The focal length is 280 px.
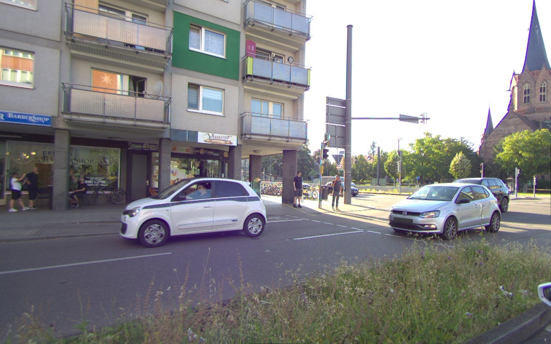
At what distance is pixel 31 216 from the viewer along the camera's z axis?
9127 mm

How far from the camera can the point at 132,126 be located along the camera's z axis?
11.9 metres

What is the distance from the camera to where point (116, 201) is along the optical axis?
14078 millimetres

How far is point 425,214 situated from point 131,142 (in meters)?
13.8

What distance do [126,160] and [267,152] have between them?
9124 millimetres

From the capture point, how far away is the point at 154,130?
12.6 m

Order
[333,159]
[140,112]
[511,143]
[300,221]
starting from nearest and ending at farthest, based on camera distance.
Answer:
[300,221] < [140,112] < [333,159] < [511,143]

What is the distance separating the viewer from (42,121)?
1046 cm

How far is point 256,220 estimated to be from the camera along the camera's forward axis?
7636mm

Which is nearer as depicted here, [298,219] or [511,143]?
[298,219]

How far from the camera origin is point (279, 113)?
14.8 m

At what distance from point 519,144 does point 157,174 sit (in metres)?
83.3

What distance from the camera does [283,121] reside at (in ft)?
49.5

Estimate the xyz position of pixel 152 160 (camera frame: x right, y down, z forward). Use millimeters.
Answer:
(-6730, -717, 15232)

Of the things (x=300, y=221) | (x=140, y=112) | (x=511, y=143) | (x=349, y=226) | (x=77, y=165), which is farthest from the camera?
(x=511, y=143)

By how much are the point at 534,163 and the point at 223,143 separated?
85193mm

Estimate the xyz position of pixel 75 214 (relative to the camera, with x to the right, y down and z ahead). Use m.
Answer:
(-7.05, 1.36, 9.84)

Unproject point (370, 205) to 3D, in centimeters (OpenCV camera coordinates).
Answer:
(556, 179, 1685)

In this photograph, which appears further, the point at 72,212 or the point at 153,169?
the point at 153,169

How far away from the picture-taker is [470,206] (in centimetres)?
797

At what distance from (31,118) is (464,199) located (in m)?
14.6

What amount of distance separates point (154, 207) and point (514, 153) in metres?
87.0

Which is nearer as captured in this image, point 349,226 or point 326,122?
point 349,226
